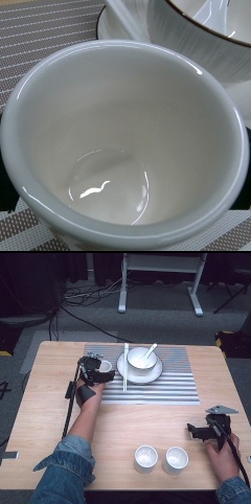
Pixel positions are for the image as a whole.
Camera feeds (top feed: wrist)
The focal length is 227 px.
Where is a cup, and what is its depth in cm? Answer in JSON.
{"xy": [126, 145], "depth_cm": 13.1}
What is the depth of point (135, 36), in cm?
18.3
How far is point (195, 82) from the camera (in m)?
0.090
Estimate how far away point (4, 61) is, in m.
0.201
